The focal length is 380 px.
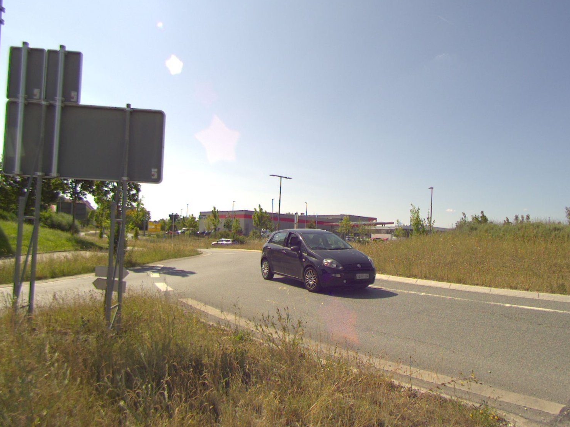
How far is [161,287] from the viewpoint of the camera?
887 centimetres

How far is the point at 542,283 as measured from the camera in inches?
368

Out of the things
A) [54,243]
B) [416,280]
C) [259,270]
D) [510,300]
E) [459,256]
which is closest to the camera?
[510,300]

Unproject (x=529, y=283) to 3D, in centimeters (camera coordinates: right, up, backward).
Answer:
(615, -170, -931)

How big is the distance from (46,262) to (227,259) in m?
7.38

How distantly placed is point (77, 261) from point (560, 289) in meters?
14.0

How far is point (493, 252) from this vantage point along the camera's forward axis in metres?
13.2

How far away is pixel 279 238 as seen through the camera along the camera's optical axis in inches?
436

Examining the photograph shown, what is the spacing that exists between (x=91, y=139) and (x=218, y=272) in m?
7.98

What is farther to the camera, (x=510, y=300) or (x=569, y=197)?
(x=569, y=197)

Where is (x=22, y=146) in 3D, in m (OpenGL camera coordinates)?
(-3.18, 0.78, -4.67)

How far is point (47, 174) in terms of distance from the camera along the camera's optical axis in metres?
4.62

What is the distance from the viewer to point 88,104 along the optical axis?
4.78m

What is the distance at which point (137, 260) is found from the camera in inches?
621

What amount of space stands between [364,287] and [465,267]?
4356 millimetres

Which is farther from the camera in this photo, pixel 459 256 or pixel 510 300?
pixel 459 256

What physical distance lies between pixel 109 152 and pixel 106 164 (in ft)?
0.49

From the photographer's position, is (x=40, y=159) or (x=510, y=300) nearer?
(x=40, y=159)

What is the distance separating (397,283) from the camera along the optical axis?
1011 cm

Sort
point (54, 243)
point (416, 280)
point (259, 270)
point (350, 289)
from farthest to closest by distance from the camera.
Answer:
point (54, 243), point (259, 270), point (416, 280), point (350, 289)

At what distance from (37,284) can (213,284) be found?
4097 millimetres

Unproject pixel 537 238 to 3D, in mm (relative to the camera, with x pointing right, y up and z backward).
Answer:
(8977, -860, -13240)

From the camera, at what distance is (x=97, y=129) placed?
477cm
